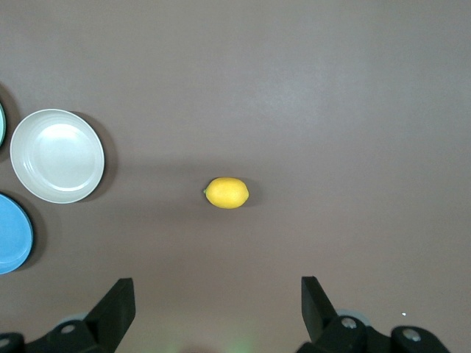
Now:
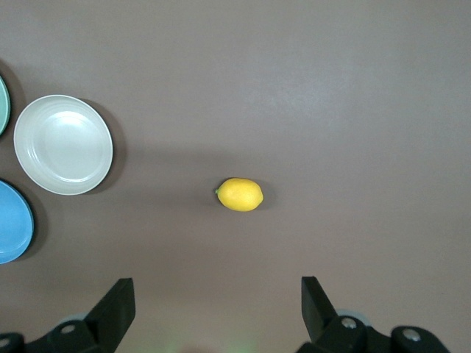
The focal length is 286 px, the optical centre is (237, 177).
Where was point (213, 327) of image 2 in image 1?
[211, 324]
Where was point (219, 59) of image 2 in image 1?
[199, 67]
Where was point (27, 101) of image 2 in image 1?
[21, 116]
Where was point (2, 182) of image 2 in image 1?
[1, 195]
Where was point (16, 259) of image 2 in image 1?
[17, 269]
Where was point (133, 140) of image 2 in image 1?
[123, 148]
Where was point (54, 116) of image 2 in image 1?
[48, 129]
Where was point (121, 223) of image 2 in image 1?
[116, 227]
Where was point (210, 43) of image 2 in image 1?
[189, 52]
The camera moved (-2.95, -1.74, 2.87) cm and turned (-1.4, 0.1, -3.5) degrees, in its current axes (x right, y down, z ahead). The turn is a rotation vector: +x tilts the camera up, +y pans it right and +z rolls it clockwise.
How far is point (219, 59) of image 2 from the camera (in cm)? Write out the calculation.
Same point in image 1: (199, 67)
Lens distortion: small
Corrected for the turn = (199, 67) rotated by (1.4, -0.1, 3.5) degrees = (205, 57)
Shift in x = 205 − 219 = -14 px
Pixels from centre = 205 − 237 = -32 px
Depth = (focal length × move right − pixels from centre × move ahead) ÷ shift = (286 × (-2.95) − (-32) × 2.87) ÷ (-14) = (-843.7 − (-91.84)) ÷ (-14) = -751.86 ÷ (-14) = 53.7 cm
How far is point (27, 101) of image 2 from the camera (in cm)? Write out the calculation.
Same point in image 1: (21, 116)
Lens distortion: small
Corrected for the turn = (21, 116) rotated by (1.4, -0.1, 3.5) degrees = (23, 95)
Shift in y = 95 − 101 = -6 px, too small to triangulate
Depth by eye ≈ 56.8 cm
